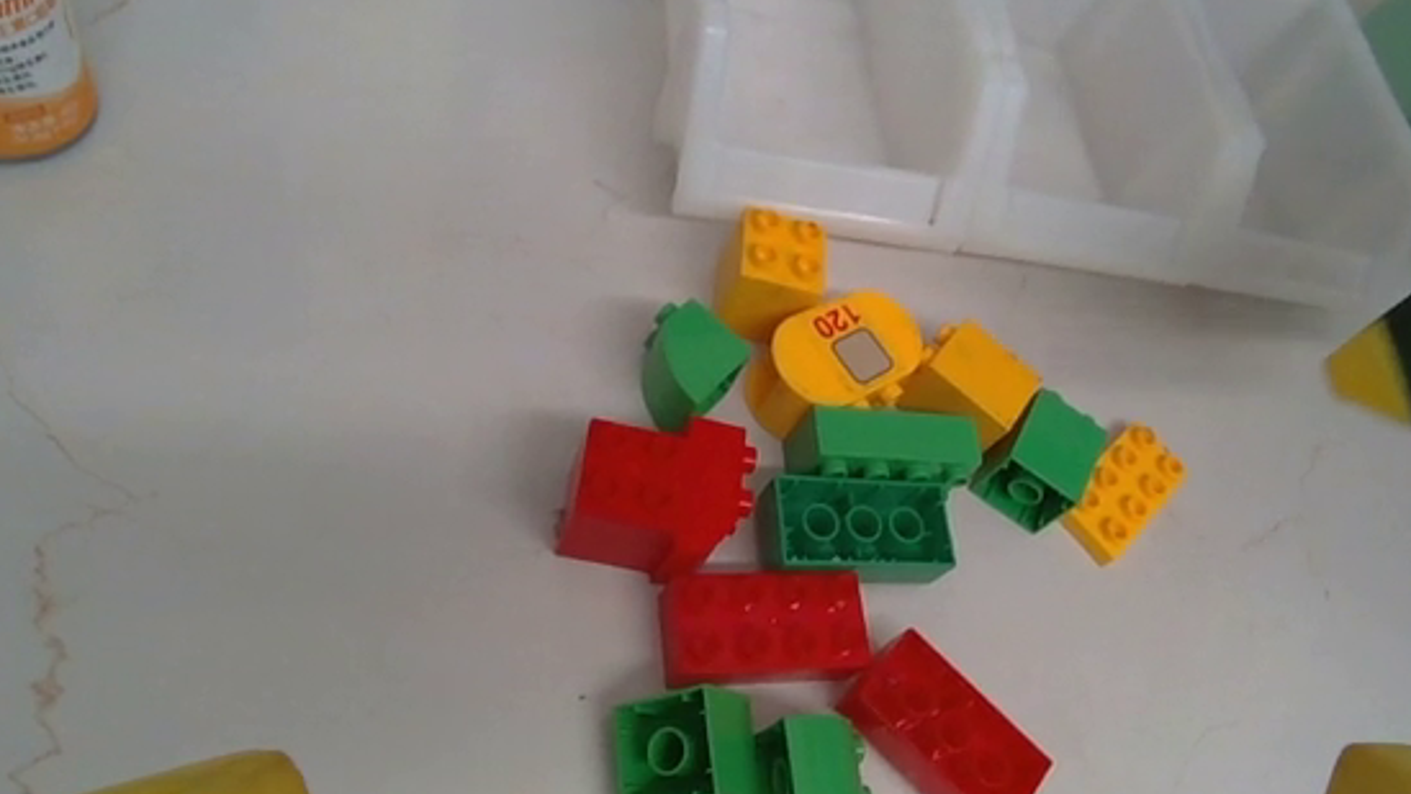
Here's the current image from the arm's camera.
- Looking at the gripper camera image, is the green brick near (x=908, y=445) narrower than 3.8 centimeters?
a: Yes
b: No
- a: Yes
- So if the yellow brick near (x=772, y=271) were to go to where the white translucent three-compartment plastic tray near (x=926, y=55) is, what's that move in the camera's left/right, up/down and forward/back?
a: right: 6.4 centimeters, down: 10.3 centimeters, forward: 7.0 centimeters
b: right: 6.4 centimeters, up: 10.3 centimeters, forward: 7.0 centimeters
c: left: 6.4 centimeters, up: 10.3 centimeters, forward: 7.0 centimeters
d: left: 6.4 centimeters, down: 10.3 centimeters, forward: 7.0 centimeters
- b: right: 6.4 centimeters, up: 10.3 centimeters, forward: 7.0 centimeters
- With respect to the picture, does the white translucent three-compartment plastic tray near (x=926, y=55) head down or up to reach the green brick near (x=908, y=445)?
a: down
b: up
- a: down
